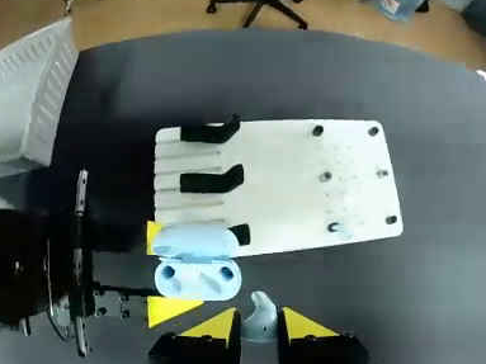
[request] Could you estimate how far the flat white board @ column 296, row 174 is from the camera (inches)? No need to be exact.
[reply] 12 in
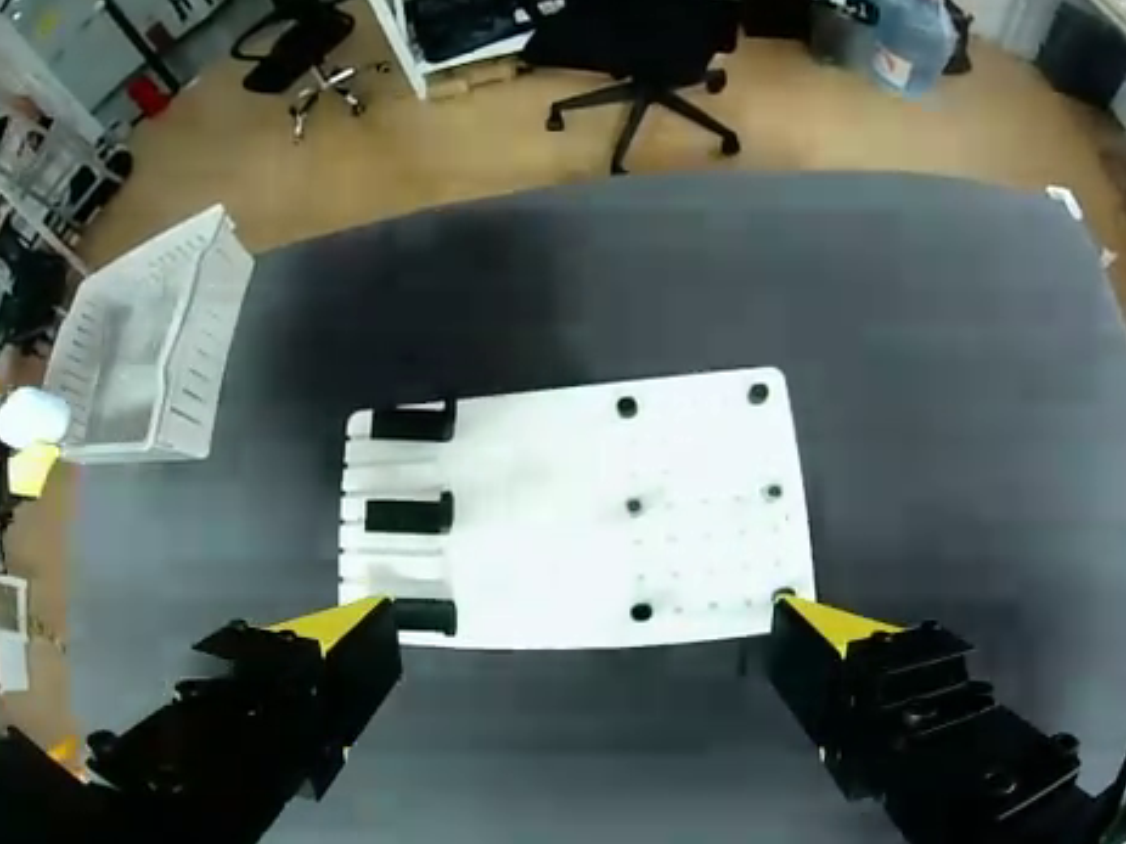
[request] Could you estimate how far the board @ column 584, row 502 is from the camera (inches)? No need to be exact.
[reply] 12 in
